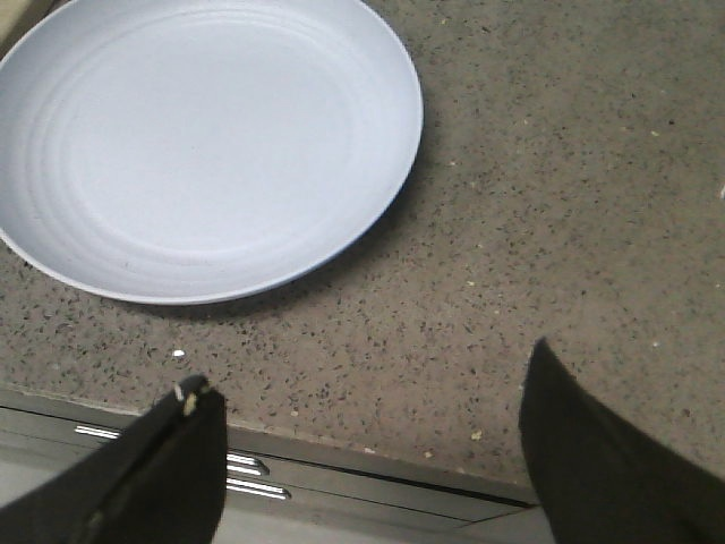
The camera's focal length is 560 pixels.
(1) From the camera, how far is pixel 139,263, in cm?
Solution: 27 cm
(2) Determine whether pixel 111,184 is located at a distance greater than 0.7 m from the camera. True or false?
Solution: false
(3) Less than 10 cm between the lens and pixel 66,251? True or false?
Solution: false
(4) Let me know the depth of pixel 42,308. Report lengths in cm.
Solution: 27 cm
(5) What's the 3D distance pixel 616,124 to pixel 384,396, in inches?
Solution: 8 in
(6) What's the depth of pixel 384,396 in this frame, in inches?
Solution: 10 in
